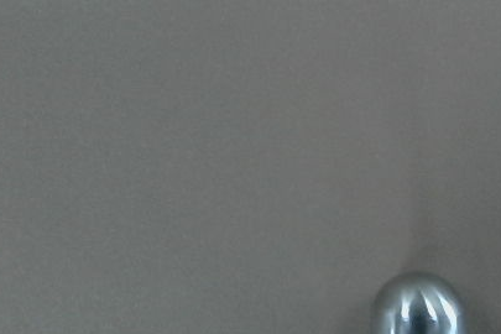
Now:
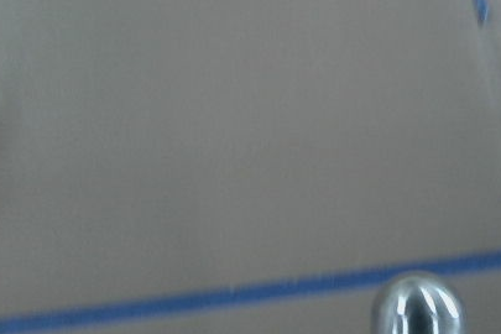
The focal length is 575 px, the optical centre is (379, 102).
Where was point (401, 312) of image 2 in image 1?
moved
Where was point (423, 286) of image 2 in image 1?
moved
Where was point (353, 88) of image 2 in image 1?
out of view
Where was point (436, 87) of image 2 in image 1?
out of view
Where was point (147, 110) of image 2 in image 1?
out of view
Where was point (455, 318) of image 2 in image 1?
moved
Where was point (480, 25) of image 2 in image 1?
out of view
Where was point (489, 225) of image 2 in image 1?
out of view
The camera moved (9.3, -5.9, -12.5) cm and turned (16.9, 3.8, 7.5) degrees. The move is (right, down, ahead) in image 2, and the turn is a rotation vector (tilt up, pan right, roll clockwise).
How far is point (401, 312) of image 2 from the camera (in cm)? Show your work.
Match in image 1: it moved, so can't triangulate
Estimated depth ≈ 14.4 cm
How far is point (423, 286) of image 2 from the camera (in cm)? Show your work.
Match in image 1: it moved, so can't triangulate
Estimated depth ≈ 14.8 cm
